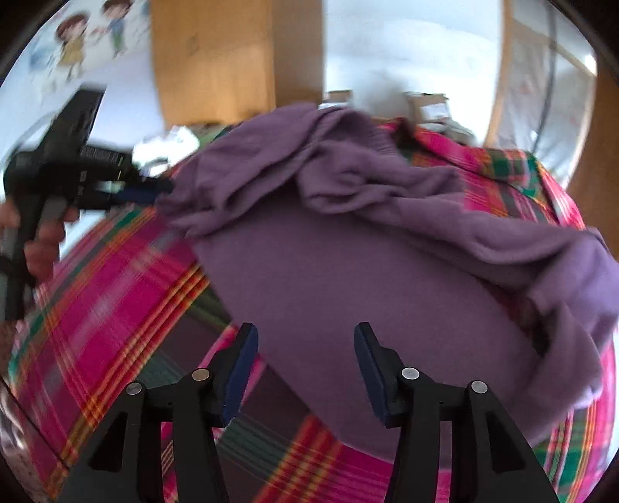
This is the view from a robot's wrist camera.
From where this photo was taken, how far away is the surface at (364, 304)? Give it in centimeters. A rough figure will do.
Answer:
16 cm
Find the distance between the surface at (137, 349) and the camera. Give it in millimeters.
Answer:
137 mm
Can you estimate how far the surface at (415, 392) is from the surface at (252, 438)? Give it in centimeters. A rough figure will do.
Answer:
10 cm
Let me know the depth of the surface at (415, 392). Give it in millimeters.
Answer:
64 mm
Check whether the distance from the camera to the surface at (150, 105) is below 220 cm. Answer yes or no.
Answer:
Yes
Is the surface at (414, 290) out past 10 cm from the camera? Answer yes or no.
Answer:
Yes
